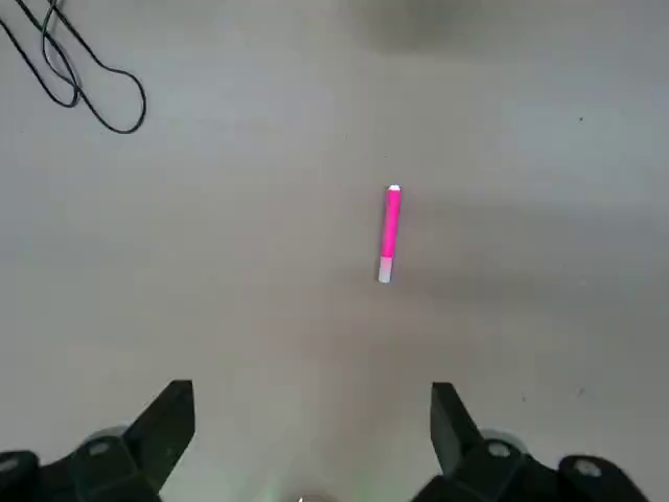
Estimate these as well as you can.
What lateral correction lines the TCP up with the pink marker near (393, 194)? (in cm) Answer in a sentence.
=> Centering the tool tip on the pink marker calls for a sideways translation of 7.6 centimetres right.
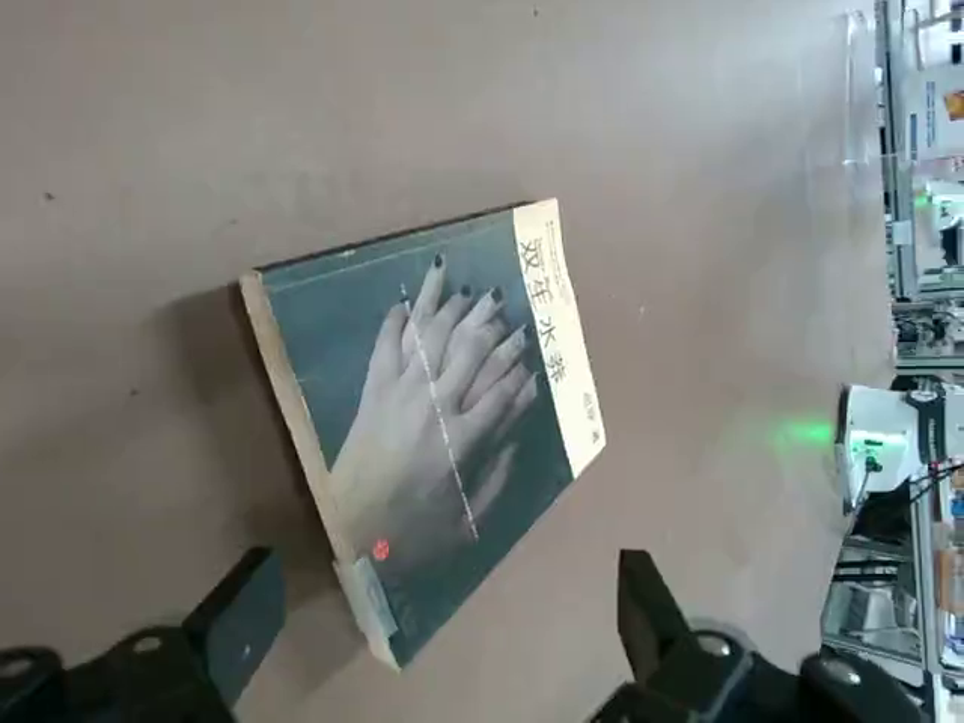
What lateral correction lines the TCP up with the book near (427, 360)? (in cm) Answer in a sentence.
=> Centering the tool tip on the book near (427, 360) calls for a sideways translation of 1.9 centimetres left.
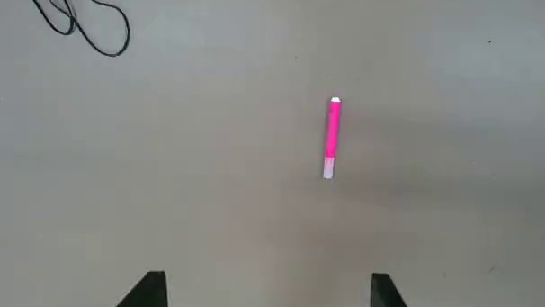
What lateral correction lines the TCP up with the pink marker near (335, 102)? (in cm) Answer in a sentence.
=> Centering the tool tip on the pink marker calls for a sideways translation of 7.3 centimetres right.
